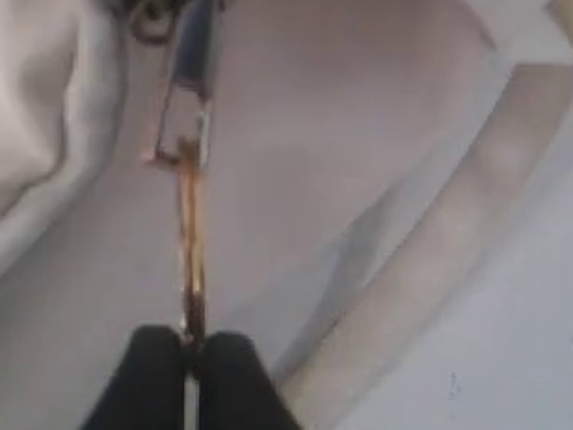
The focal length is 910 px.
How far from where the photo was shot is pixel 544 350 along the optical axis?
11.39 inches

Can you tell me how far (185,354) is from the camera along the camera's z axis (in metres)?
0.111

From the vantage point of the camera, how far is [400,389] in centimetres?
29.0

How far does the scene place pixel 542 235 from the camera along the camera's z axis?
282mm

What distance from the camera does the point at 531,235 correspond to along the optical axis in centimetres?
28.2

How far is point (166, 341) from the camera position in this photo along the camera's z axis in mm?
113

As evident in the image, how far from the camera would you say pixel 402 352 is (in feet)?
0.922

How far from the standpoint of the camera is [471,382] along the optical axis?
0.291 meters

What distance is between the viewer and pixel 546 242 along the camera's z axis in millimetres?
283
